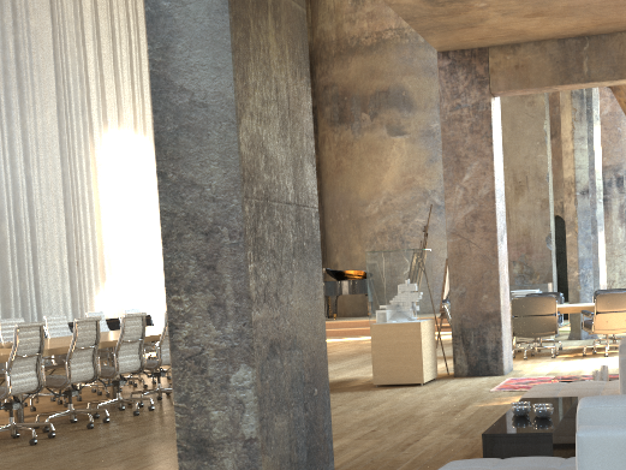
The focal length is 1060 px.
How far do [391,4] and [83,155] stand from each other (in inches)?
428

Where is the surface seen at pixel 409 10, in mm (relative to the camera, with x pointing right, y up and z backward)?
(965, 2200, -10734)

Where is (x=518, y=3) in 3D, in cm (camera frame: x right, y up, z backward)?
(203, 227, -1061)

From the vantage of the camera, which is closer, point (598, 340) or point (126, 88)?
point (598, 340)

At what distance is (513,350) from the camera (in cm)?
1477

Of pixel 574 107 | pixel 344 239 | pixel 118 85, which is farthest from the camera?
pixel 344 239

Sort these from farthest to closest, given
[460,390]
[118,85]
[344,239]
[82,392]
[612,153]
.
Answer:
[344,239] → [612,153] → [118,85] → [82,392] → [460,390]

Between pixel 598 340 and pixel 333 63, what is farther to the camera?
pixel 333 63

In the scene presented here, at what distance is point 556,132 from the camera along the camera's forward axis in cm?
2592

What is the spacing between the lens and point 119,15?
72.1 ft

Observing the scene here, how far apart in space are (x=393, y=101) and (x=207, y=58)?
21.8m

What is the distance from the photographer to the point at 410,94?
26.7 meters

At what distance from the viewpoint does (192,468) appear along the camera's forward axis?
5196 millimetres

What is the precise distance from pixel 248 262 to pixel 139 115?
17750mm

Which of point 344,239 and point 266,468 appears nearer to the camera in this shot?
point 266,468

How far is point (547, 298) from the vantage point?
46.8 ft

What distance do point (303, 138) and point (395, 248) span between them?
20.7 m

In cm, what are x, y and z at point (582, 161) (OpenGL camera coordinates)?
(463, 126, -1812)

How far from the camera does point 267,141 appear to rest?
18.1 feet

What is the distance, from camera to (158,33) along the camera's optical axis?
531cm

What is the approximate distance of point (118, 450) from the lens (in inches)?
326

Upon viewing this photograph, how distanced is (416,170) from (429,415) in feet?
58.4

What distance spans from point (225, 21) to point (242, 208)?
0.88 meters
